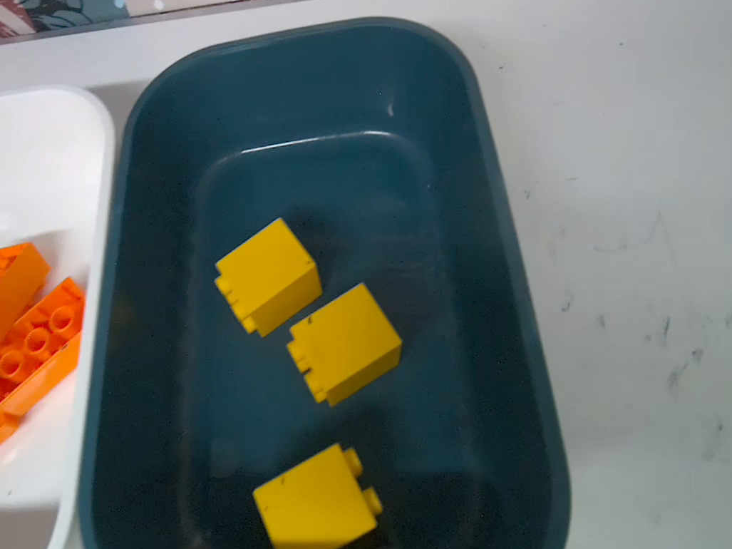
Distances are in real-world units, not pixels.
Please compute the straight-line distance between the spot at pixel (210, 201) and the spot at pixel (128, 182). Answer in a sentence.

The real-world distance between the spot at pixel (210, 201) and the spot at pixel (128, 182) is approximately 0.067 m.

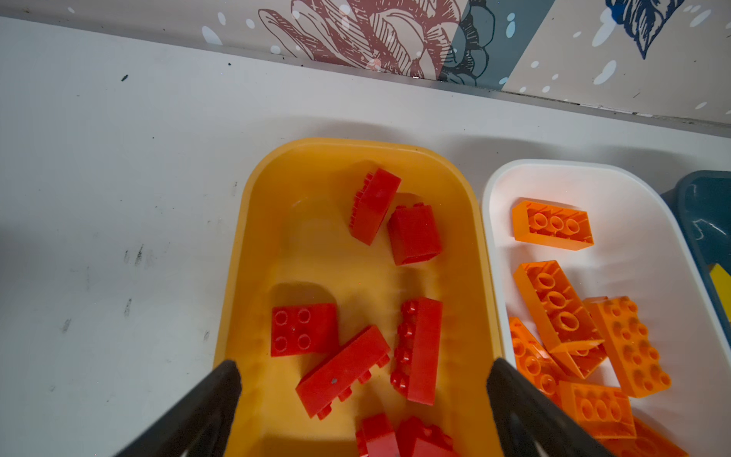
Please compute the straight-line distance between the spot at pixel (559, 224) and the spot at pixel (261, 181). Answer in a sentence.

The real-world distance between the spot at pixel (559, 224) and the spot at pixel (261, 181) is approximately 0.262 m.

